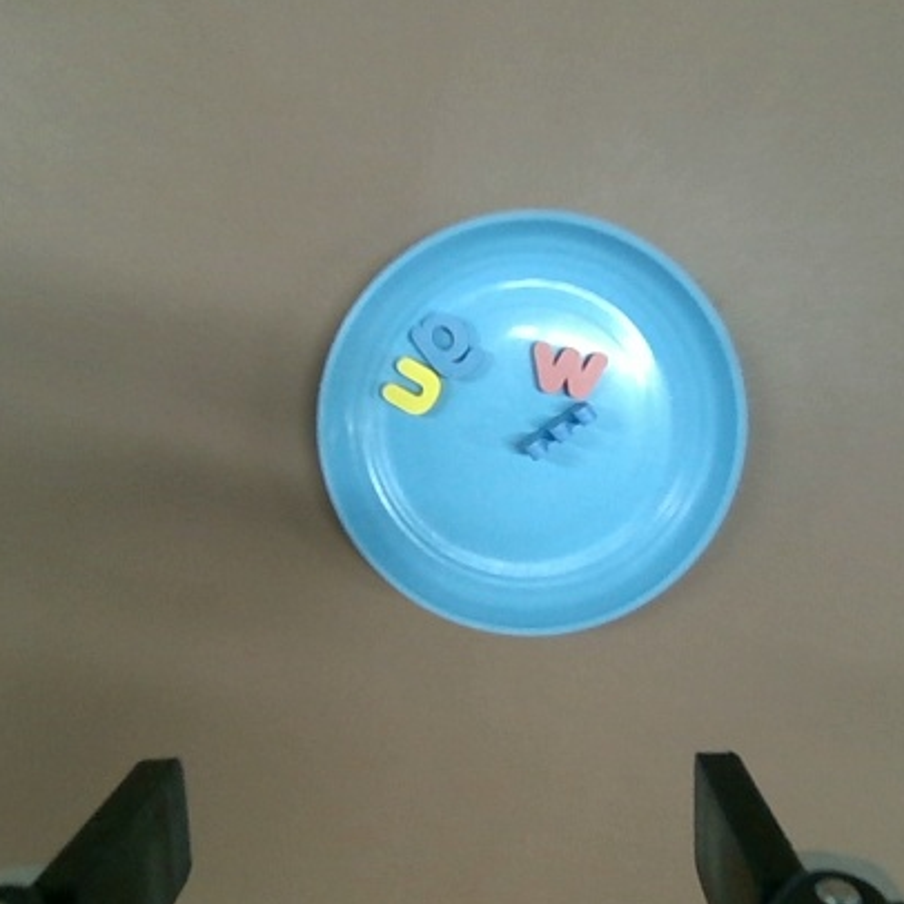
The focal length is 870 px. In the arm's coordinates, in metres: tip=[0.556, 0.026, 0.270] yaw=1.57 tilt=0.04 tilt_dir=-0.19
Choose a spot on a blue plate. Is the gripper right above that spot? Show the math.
Blue plate: pixel (526, 506)
Where the gripper would land: (476, 491)
Offset right in the picture ~ 0.024 m
Offset up in the picture ~ -0.008 m
Picture right, in the arm's axes = (cos(yaw), sin(yaw)) = (cos(1.57), sin(1.57)) = (0.001, 1.000)
Picture up, in the arm's axes = (-sin(yaw), cos(yaw)) = (-1.000, 0.001)
Move = offset right * picture right + offset up * picture up = 0.024 * (0.001, 1.000) + (-0.008) * (-1.000, 0.001) = (0.008, 0.024) m
Goal = tip + move = (0.556, 0.026) + (0.008, 0.024) = (0.564, 0.050) m
Length of the move = sqrt(0.008**2 + 0.024**2) = 0.025 m
Lined up (within 0.02 m)? 0.025 >= 0.02, so no
